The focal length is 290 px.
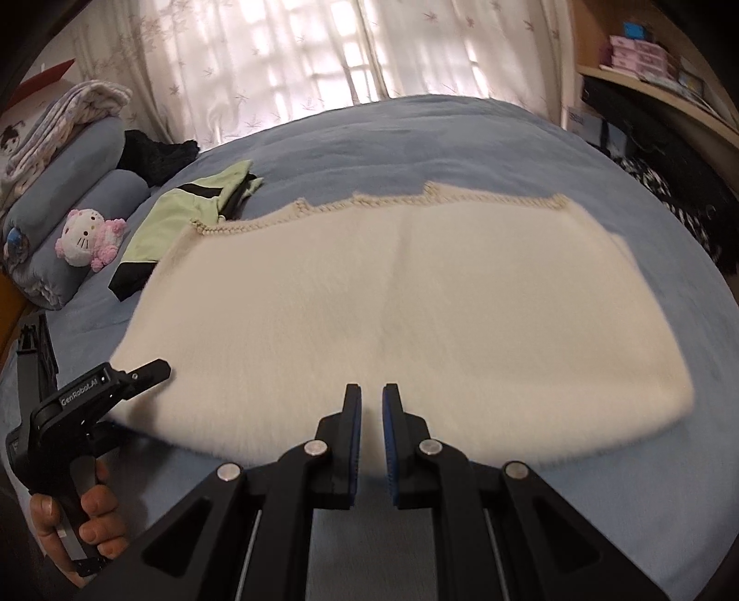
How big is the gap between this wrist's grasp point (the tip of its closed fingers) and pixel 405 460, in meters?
0.06

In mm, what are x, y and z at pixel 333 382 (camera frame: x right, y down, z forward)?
(-22, 37, 163)

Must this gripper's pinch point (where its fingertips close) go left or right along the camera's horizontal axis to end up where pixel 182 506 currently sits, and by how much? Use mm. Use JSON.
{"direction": "left", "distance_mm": 48}

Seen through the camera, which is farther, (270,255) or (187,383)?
(270,255)

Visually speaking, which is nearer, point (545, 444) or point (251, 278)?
point (545, 444)

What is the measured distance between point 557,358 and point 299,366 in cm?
17.2

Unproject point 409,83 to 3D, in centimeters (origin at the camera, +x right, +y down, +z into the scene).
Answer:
(16.7, -99.9, 88.6)

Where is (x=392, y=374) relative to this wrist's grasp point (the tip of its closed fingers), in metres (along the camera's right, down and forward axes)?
(0.012, -0.004, 0.034)

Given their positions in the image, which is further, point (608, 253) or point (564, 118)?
point (564, 118)

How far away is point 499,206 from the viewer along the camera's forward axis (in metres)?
0.28

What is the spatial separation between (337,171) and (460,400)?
45.6 cm

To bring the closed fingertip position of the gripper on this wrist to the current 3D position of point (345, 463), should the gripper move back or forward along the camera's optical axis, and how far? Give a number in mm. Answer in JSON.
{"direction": "back", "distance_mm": 56}

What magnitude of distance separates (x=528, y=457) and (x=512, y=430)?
2.0 centimetres

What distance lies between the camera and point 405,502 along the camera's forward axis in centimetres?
6.5

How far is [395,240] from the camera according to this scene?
0.813ft

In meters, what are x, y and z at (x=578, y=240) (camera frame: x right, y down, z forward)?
(0.227, -0.086, 0.238)

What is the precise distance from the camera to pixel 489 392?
149mm

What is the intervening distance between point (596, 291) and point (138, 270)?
0.62 metres

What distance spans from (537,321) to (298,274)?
197 mm

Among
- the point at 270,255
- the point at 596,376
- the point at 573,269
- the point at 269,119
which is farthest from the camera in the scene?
the point at 269,119

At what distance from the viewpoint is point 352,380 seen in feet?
0.54

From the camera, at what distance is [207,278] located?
270 millimetres

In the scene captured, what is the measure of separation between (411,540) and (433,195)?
1.123 ft

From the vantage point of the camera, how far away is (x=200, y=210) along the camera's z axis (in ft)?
1.39

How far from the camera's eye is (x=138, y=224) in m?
0.59

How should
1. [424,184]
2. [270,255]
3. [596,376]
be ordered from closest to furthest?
1. [596,376]
2. [270,255]
3. [424,184]

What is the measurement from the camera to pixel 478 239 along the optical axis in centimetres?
24.2
